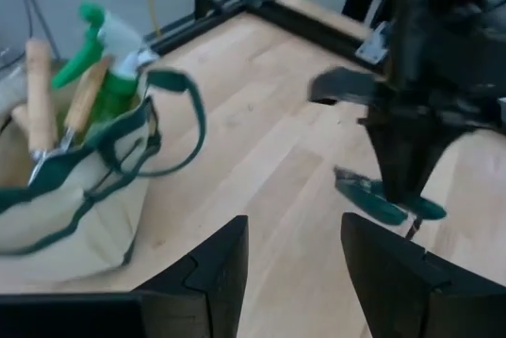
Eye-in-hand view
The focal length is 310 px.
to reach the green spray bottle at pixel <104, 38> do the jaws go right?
no
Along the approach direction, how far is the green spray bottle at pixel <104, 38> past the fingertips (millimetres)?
176 mm
